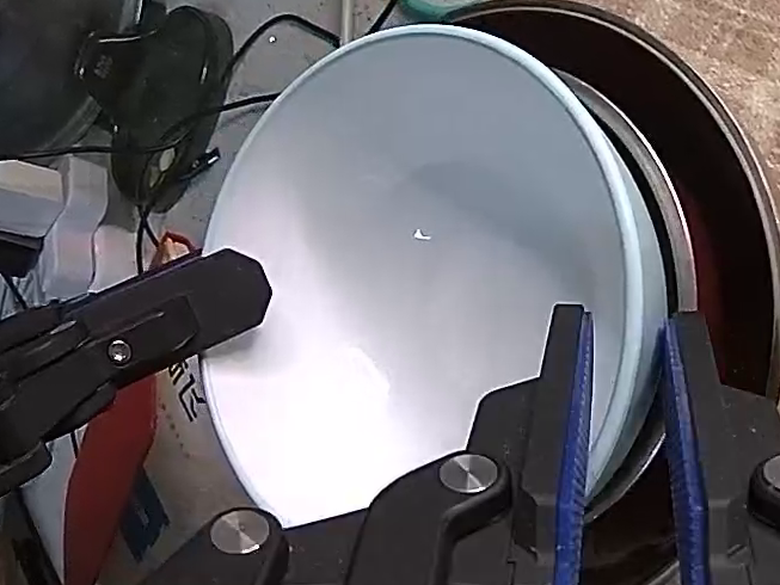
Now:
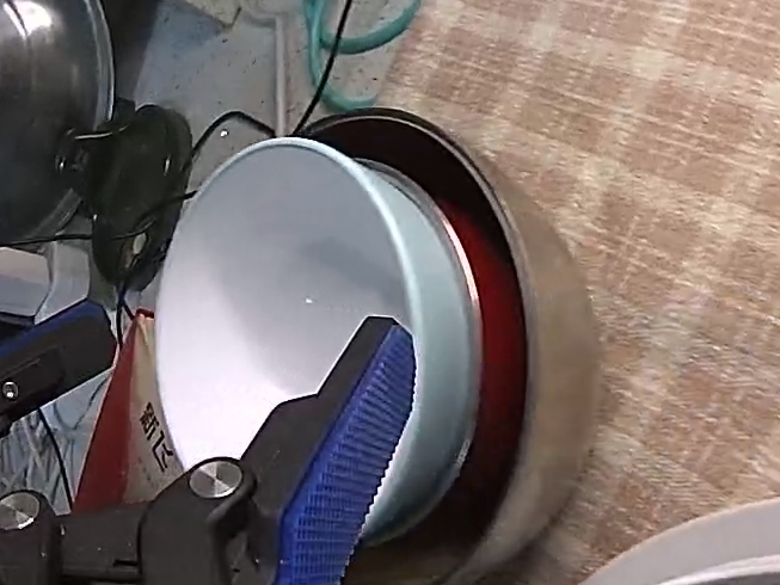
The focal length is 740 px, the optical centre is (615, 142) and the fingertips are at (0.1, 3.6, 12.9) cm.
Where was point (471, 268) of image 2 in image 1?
[678, 196]
